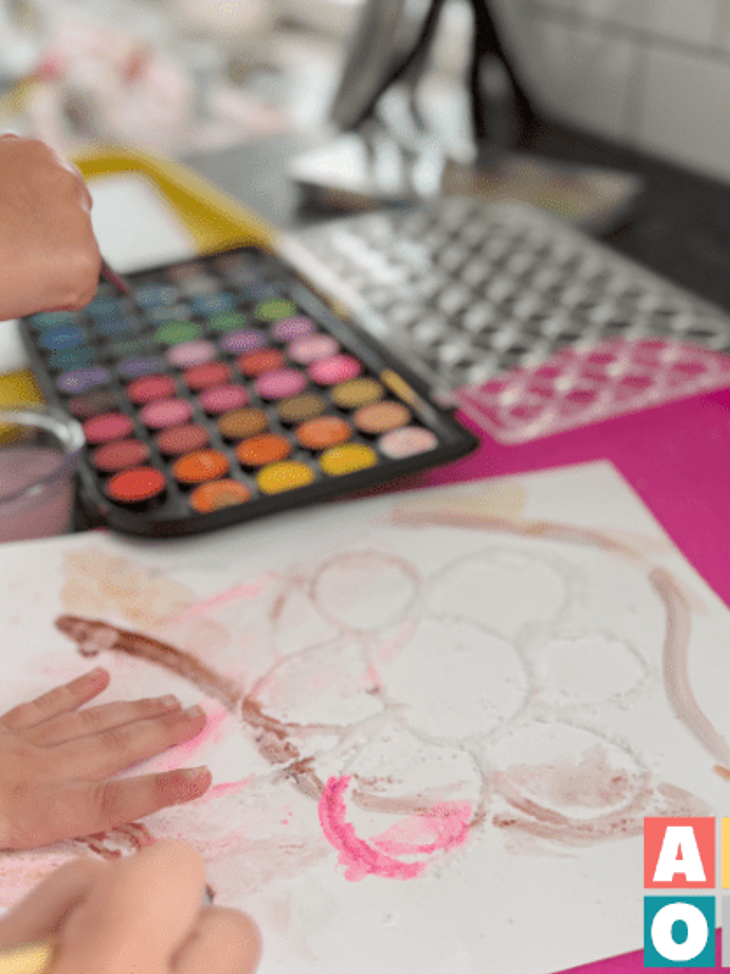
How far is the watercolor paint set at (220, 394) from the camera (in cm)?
60.0
